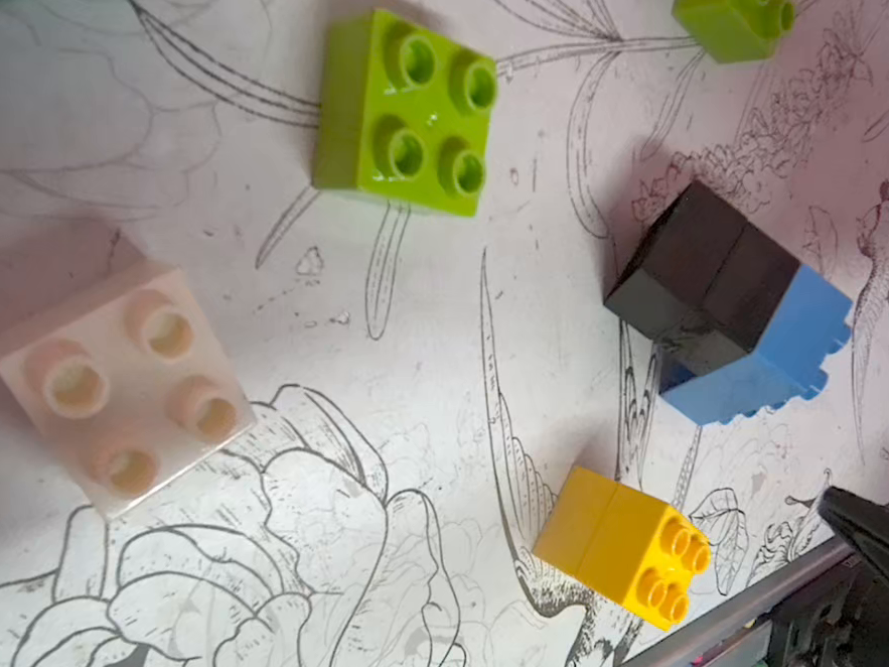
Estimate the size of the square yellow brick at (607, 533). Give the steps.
True size ~ 4.7 cm
Edges: (557, 504), (689, 581)
Size in the image = sqrt((689 - 557)**2 + (581 - 504)**2) = 153 px
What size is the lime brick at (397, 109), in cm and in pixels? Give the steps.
True size ~ 3.5 cm
Edges: (322, 99), (488, 122)
Size in the image = sqrt((488 - 322)**2 + (122 - 99)**2) = 168 px
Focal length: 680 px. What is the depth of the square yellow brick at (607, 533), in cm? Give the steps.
Depth = focal length * true size / size in the image = 680 * 4.7 / 153 = 20.9 cm
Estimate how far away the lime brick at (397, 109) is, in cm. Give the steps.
Depth = focal length * true size / size in the image = 680 * 3.5 / 168 = 14.2 cm
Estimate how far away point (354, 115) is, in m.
0.13
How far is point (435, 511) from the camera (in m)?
0.19
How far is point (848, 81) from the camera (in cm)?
28.4
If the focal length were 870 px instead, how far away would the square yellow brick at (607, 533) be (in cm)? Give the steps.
Depth = focal length * true size / size in the image = 870 * 4.7 / 153 = 26.7 cm
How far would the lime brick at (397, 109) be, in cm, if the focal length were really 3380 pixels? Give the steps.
Depth = focal length * true size / size in the image = 3380 * 3.5 / 168 = 70.4 cm
